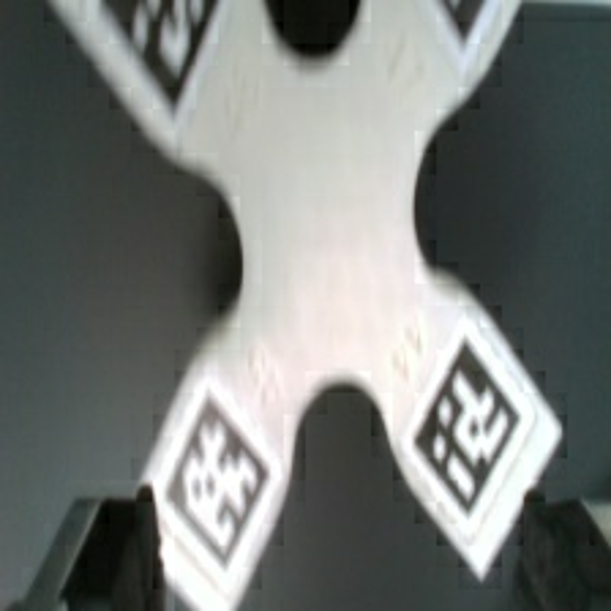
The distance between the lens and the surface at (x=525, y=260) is 14.6cm.
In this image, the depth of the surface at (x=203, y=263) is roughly 14.4cm.
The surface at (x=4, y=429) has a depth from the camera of 15.3cm.
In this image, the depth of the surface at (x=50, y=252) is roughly 14.3cm.
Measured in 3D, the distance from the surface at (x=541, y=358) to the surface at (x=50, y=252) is 16.9cm.
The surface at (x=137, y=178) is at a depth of 13.9cm.
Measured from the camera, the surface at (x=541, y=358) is 15.3cm away.
